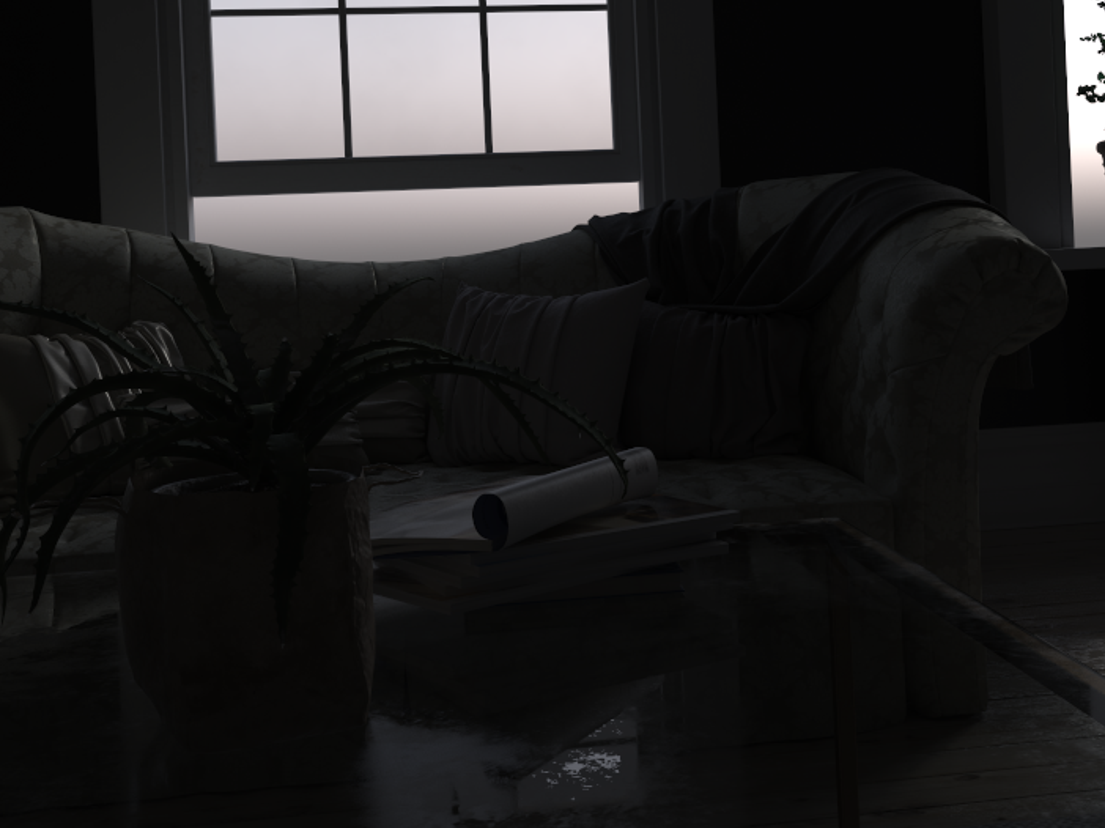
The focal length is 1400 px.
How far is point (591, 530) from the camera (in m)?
1.521
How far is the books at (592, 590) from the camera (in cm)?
153.5
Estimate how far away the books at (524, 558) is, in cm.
153.1
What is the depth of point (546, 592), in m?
1.514
